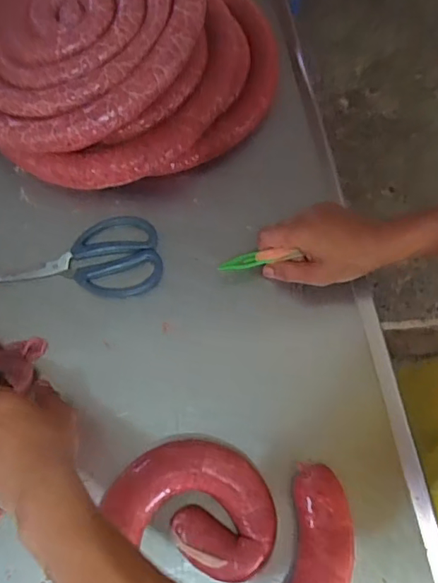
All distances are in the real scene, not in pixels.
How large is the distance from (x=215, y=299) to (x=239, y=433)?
14.2cm

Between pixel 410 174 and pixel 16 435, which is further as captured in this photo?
pixel 410 174

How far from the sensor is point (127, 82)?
544mm

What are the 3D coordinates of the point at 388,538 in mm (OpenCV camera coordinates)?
(157, 230, 491)

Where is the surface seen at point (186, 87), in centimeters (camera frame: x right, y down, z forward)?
(-3.8, -23.5, 57.8)

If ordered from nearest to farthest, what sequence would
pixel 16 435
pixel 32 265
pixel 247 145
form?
pixel 16 435 < pixel 32 265 < pixel 247 145

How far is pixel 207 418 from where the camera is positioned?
1.684 feet

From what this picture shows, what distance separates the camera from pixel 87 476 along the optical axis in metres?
0.489

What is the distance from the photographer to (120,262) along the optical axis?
56.2 cm

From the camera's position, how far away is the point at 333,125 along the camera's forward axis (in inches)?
63.99

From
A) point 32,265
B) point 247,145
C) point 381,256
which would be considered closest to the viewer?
point 381,256

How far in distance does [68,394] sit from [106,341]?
6.6 centimetres

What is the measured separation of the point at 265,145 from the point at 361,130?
112.4 centimetres

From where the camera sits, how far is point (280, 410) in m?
0.523

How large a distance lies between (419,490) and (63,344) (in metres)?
0.382

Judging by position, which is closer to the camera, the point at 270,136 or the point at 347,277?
the point at 347,277

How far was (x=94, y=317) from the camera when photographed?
0.542 metres

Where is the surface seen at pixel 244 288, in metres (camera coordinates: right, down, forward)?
(0.027, -0.004, 0.568)

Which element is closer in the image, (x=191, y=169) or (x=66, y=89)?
(x=66, y=89)

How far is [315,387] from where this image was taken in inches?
21.03

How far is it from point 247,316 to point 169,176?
0.633 ft

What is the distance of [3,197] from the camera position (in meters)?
0.579

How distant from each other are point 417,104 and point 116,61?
1427 millimetres
